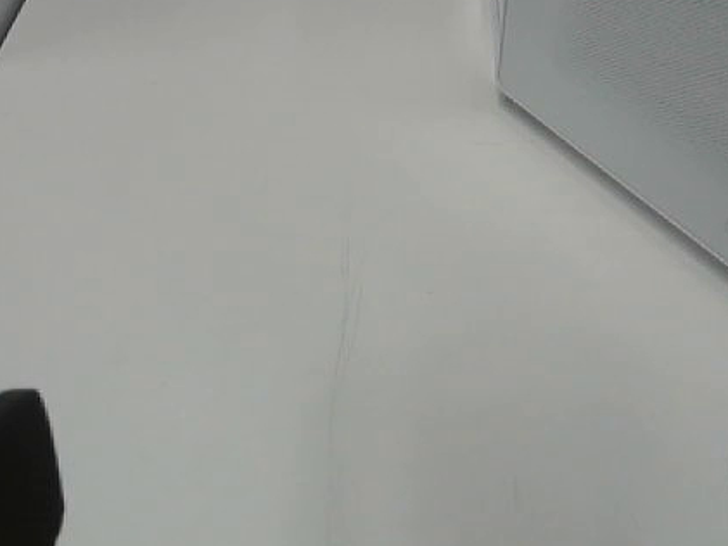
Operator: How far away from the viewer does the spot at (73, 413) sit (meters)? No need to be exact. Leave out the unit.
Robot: 0.42
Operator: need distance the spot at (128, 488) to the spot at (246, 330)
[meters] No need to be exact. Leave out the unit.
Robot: 0.09
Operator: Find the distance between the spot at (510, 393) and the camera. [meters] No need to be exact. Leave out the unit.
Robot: 0.41
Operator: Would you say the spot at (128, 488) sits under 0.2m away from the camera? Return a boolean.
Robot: false
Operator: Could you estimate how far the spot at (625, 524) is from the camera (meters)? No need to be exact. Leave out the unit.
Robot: 0.37
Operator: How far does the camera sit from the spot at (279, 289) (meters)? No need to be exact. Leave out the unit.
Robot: 0.46
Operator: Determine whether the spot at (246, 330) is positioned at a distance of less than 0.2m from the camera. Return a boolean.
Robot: false
